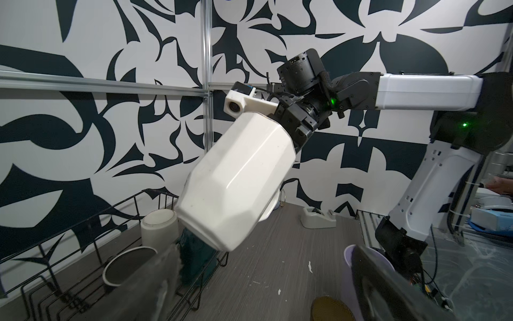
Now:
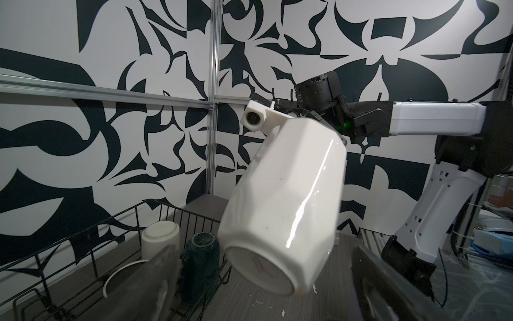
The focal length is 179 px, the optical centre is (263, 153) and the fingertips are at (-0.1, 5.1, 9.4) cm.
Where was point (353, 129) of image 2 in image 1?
[339, 104]
